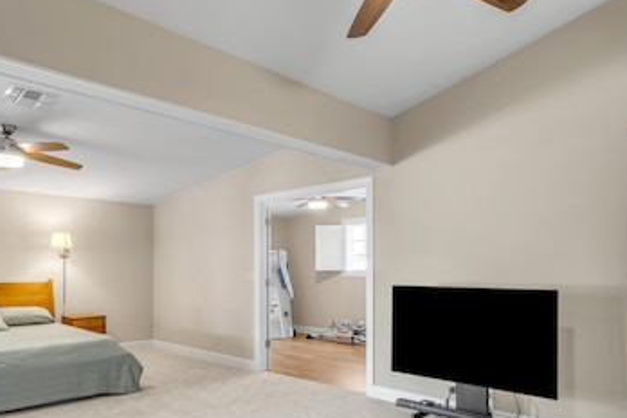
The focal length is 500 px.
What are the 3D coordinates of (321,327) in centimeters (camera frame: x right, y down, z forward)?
(12, 215, 883)

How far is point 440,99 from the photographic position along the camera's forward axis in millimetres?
4431

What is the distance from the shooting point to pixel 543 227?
378 cm

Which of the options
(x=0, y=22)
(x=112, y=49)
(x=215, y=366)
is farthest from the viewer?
(x=215, y=366)

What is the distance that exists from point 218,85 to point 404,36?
1278 mm

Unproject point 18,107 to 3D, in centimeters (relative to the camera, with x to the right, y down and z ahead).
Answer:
(-230, -78, 385)

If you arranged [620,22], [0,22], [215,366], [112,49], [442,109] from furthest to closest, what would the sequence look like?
[215,366]
[442,109]
[620,22]
[112,49]
[0,22]

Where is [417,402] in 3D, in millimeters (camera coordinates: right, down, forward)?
(807, 1544, 3872)

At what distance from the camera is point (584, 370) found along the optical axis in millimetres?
3499

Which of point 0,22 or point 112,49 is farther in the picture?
point 112,49

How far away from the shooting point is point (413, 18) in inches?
131

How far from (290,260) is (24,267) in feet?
15.1

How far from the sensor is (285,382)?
513 centimetres

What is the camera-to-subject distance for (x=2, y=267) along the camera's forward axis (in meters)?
6.05

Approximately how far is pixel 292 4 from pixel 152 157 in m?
3.04

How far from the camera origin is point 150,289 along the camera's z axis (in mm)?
7518

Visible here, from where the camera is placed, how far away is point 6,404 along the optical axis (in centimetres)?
381

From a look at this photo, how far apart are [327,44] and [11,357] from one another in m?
3.53

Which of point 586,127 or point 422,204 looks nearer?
point 586,127

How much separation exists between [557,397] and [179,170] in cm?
461

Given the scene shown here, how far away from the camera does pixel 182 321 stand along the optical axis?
6921 mm

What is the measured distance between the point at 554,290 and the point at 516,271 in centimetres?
45
